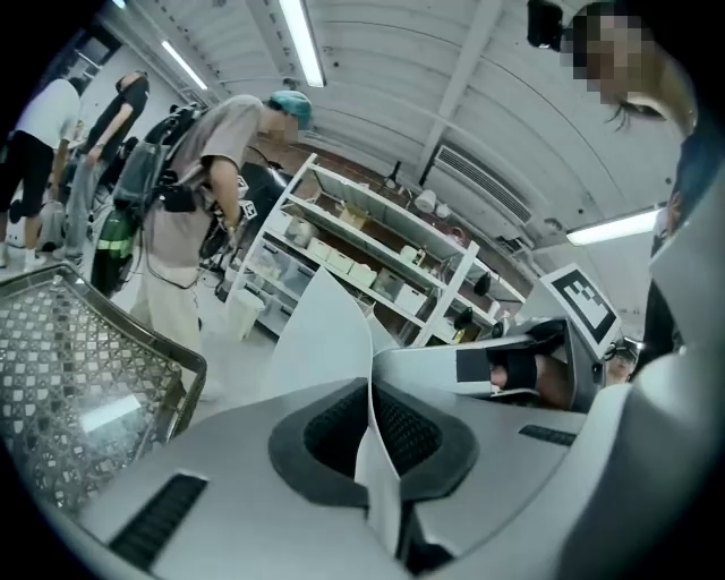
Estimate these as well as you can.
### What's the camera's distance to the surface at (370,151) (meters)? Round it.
2.3m

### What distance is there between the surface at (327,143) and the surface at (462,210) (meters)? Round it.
2.3m

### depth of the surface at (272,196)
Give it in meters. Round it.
2.0m

